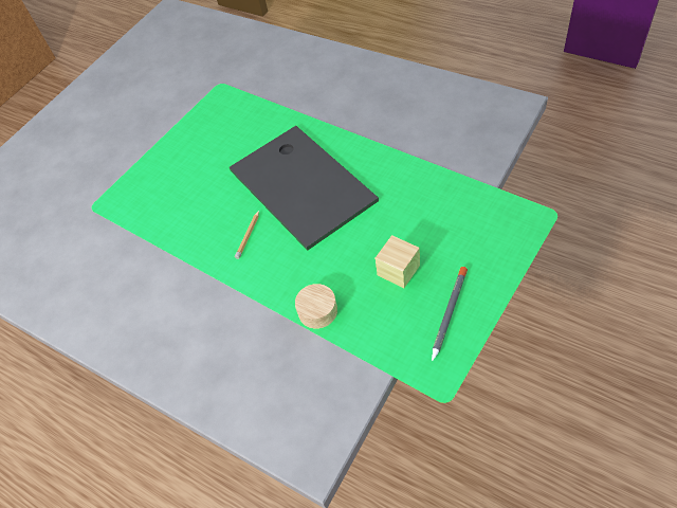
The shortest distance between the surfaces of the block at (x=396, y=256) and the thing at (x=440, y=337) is 55 mm.
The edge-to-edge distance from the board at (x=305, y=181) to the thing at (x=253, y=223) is 12 mm.
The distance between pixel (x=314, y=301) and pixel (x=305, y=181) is 231 mm.
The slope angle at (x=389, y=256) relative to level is 1 degree.
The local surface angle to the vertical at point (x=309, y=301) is 90 degrees.
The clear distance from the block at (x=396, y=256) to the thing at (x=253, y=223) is 204 mm.
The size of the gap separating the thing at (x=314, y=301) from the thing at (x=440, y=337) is 137 mm.
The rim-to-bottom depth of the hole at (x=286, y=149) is 7 mm.
